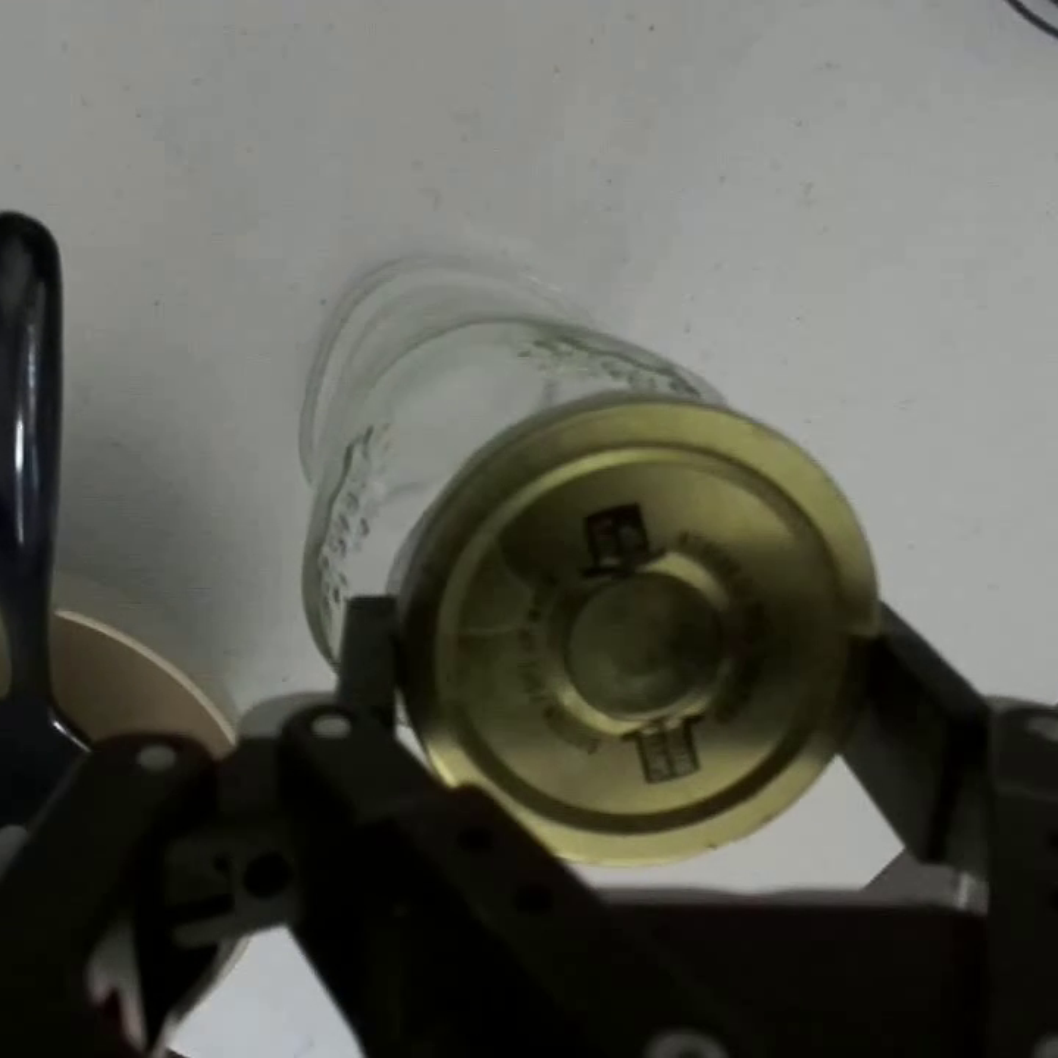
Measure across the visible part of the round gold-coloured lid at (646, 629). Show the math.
Actual size: about 6.6 cm
Endpoints: (443, 494), (834, 753)
Apparent size = sqrt((834 - 443)^2 + (753 - 494)^2) = 469 px
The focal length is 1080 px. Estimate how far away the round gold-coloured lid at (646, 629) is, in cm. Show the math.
Distance from the camera = focal length * actual size / apparent size = 1080 * 6.6 / 469 = 15.2 cm
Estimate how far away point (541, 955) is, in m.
0.079
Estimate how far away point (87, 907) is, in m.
0.091
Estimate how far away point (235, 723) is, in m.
0.278
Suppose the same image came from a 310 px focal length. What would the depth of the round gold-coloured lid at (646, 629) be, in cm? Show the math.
Distance from the camera = focal length * actual size / apparent size = 310 * 6.6 / 469 = 4.4 cm
